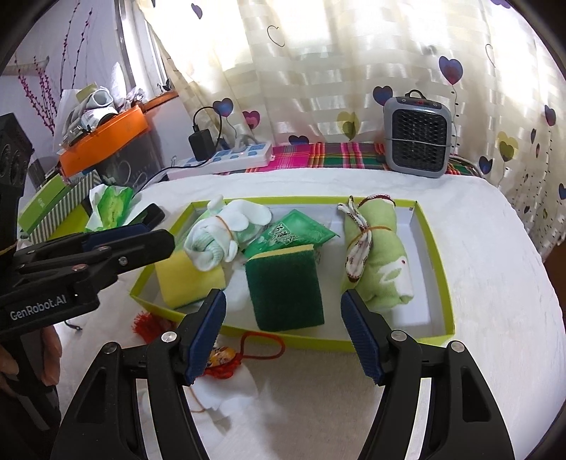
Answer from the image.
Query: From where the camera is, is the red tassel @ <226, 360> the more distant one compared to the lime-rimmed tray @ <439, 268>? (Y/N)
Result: N
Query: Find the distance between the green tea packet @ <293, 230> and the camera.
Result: 20.4 cm
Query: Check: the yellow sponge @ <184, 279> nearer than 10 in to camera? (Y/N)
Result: Y
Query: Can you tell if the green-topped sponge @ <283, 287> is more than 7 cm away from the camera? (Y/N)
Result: Y
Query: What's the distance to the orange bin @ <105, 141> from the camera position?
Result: 33.3 cm
